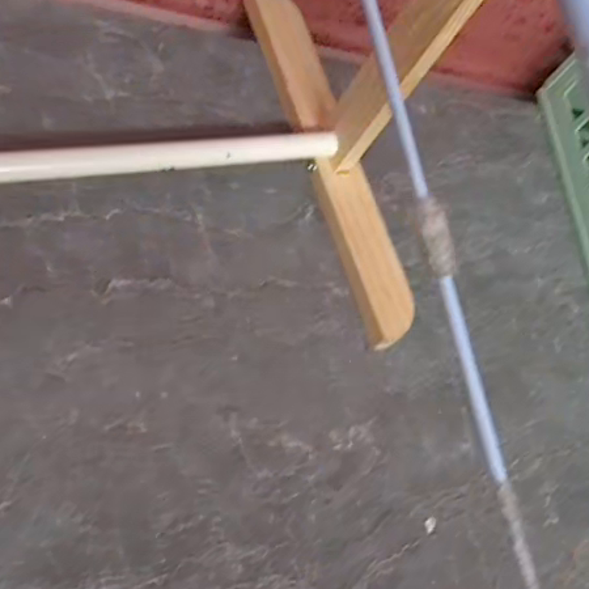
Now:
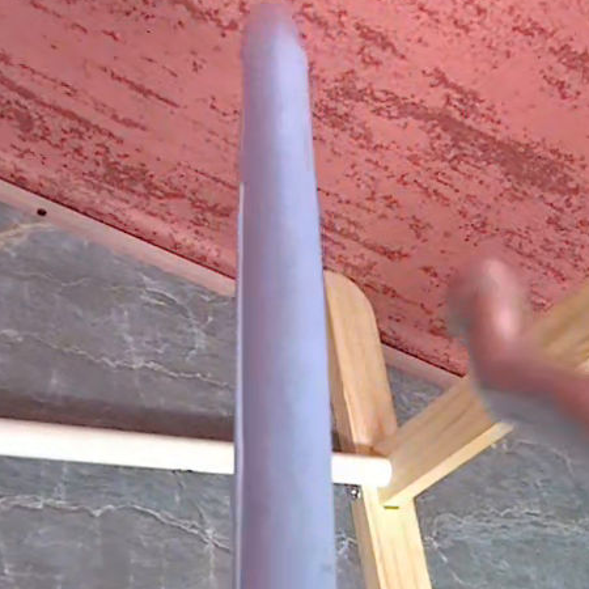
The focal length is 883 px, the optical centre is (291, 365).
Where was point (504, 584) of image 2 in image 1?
[447, 219]
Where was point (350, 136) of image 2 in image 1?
out of view
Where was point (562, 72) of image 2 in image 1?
out of view
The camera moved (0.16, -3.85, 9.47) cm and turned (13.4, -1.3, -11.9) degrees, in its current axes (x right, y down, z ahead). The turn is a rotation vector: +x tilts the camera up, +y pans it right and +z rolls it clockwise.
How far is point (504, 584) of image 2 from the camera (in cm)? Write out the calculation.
Same point in image 1: (447, 219)
Lens distortion: small, but non-square pixels can throw off triangulation
Estimated depth ≈ 44.7 cm
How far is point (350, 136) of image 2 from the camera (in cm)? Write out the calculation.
Same point in image 1: out of view, so can't triangulate
Estimated depth ≈ 40.4 cm
